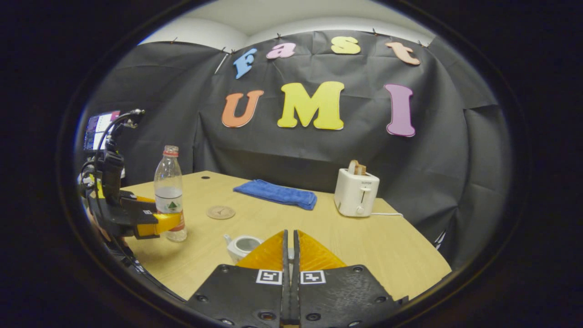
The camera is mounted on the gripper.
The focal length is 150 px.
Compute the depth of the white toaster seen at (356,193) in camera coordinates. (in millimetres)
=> 436mm
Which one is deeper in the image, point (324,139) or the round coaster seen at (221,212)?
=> point (324,139)
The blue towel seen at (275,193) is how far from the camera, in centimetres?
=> 59.5cm
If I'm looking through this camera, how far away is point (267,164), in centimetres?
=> 78.0cm
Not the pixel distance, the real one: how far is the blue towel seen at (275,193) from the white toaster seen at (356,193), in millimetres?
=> 323mm
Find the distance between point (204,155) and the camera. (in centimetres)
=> 94.8cm
